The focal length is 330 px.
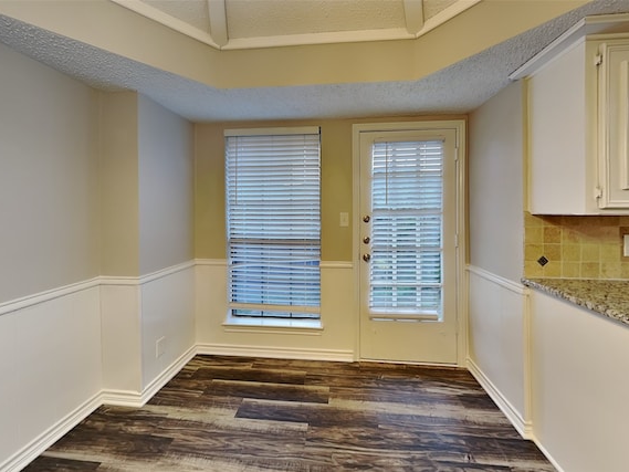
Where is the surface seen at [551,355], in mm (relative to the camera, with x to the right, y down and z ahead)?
(1278, 644, 1727)

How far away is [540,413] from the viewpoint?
182cm

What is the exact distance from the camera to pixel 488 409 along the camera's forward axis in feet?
7.03

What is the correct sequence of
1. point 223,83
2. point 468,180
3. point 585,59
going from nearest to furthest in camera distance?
point 585,59 → point 223,83 → point 468,180

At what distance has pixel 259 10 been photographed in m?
1.94

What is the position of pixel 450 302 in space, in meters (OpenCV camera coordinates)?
(1.15, 0.56, 2.73)

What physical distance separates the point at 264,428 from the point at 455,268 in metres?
1.89

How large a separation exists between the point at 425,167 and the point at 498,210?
2.38 ft

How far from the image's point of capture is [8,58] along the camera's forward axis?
1663 millimetres

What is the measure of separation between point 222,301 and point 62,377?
1.28 metres

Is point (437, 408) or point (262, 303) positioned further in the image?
point (262, 303)

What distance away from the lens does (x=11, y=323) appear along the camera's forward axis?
1691 mm

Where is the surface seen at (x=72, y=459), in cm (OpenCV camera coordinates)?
(-129, 119, 177)

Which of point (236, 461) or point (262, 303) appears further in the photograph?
point (262, 303)

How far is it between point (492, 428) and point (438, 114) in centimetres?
229

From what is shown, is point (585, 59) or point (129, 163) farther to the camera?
point (129, 163)

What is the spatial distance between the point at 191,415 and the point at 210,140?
2.21 m

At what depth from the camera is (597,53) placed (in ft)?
4.78

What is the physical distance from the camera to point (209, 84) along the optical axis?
2.11m

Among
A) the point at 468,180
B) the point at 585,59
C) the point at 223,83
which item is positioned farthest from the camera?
the point at 468,180

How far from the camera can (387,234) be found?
9.12 ft

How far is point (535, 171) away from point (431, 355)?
5.53ft

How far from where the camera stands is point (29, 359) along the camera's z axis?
178 cm
